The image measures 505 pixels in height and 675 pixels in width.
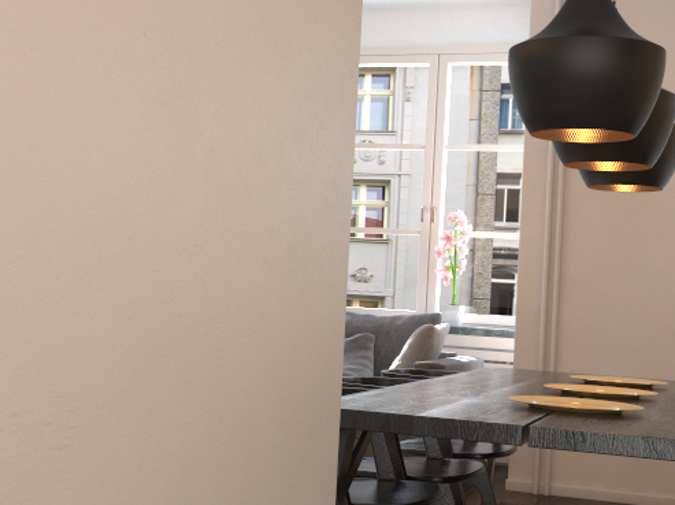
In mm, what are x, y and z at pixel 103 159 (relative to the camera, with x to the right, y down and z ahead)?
(-154, -61, 786)

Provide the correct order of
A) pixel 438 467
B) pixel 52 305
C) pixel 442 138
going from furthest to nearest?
1. pixel 442 138
2. pixel 438 467
3. pixel 52 305

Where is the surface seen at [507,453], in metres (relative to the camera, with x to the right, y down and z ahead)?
(0.62, 0.74, 4.50)

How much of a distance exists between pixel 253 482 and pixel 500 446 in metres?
3.67

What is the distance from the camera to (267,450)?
1.10 metres

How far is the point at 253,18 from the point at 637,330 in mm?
5398

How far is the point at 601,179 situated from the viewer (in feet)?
14.8

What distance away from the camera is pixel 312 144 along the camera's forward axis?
3.88ft

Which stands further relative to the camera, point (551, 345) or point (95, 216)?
point (551, 345)

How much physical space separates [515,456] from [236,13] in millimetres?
5551

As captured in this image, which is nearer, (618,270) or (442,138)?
(618,270)

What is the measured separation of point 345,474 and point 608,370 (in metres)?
3.44

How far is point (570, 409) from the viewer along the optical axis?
319 cm

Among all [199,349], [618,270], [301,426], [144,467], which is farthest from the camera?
[618,270]

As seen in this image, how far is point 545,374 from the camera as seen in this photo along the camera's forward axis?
195 inches

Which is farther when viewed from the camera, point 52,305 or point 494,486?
point 494,486

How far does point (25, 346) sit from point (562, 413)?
2.55 metres

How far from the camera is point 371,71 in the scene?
6457cm

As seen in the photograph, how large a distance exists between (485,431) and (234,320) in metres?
1.85

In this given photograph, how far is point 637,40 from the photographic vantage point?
3116mm

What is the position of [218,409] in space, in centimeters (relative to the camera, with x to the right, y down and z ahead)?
(-10, 13, 99)

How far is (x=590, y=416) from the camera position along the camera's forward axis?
309 cm

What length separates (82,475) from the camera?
0.78 meters
